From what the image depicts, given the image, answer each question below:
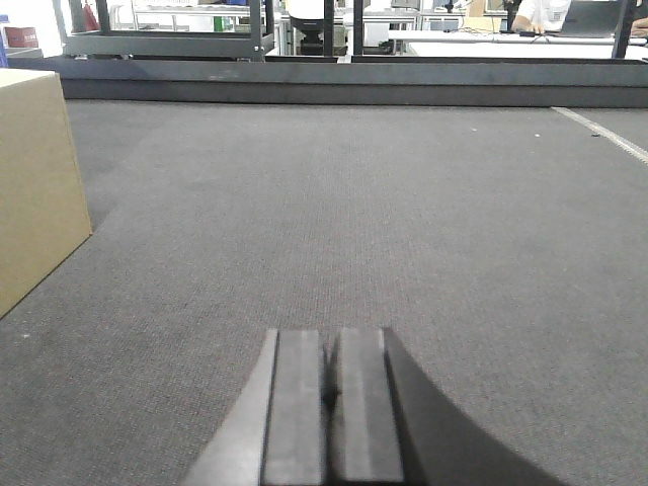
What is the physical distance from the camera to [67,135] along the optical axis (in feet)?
1.429

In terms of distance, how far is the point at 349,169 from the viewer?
644 millimetres

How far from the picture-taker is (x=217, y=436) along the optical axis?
80 millimetres

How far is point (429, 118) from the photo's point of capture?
877 mm

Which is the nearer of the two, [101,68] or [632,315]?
[632,315]

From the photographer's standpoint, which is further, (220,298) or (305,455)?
(220,298)

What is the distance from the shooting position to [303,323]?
35.3cm

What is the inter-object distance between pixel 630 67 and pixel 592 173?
513 mm

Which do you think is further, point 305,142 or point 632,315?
point 305,142

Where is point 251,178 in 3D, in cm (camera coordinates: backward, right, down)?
(-61.8, -8.9, -5.9)

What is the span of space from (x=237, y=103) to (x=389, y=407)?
99.9 centimetres

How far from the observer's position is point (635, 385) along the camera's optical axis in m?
0.289

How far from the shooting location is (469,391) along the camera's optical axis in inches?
11.78

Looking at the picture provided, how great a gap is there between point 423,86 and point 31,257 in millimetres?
759

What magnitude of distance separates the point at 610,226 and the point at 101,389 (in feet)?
1.497

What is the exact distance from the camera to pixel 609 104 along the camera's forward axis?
0.957 meters

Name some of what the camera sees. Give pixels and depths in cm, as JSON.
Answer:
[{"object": "dark rail", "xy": [354, 81], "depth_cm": 96.0}]

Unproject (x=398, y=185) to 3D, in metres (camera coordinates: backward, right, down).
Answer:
(-0.587, 0.088, -0.048)
